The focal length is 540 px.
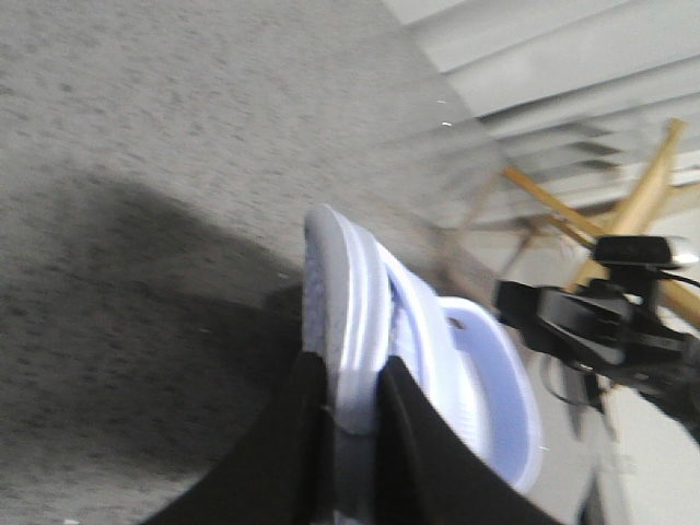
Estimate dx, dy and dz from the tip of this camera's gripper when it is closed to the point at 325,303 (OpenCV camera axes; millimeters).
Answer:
(-5, -19, 4)

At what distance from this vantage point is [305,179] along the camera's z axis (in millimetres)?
334

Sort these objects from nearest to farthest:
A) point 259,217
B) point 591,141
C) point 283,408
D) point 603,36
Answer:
point 283,408 → point 259,217 → point 603,36 → point 591,141

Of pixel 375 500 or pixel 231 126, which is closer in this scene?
pixel 375 500

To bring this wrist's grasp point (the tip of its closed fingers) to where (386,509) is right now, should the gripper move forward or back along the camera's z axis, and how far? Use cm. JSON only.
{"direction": "back", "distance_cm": 2.4}

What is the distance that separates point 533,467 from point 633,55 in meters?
0.625

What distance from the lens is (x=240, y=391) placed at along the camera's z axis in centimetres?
24.9

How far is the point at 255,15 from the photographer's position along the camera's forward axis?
31.4 cm

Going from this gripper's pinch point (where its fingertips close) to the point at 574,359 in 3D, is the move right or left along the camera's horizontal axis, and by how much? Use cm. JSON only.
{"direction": "right", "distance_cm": 16.3}

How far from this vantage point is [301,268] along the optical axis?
12.30 inches

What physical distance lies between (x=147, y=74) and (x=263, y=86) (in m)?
0.089

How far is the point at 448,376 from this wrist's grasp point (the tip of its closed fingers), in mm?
56

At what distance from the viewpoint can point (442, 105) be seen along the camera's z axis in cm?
66.5

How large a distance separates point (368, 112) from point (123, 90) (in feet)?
0.842

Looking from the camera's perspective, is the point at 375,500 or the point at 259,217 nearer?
the point at 375,500

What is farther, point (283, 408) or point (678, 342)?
point (678, 342)

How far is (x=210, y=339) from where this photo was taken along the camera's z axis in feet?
0.777

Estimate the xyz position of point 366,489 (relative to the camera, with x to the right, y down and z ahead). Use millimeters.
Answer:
(3, 44, 97)

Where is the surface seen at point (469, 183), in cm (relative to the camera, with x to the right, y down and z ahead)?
(16.0, -7.8, 72.5)

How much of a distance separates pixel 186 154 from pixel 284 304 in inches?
3.77

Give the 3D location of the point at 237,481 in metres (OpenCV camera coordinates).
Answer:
(-0.014, 0.030, 0.068)

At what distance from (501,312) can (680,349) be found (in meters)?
0.118

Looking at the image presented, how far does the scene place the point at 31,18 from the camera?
0.186 metres

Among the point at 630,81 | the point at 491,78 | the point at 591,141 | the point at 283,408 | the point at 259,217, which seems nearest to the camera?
the point at 283,408

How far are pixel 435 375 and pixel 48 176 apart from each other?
5.57 inches

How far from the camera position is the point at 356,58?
1.446 feet

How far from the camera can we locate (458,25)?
592 millimetres
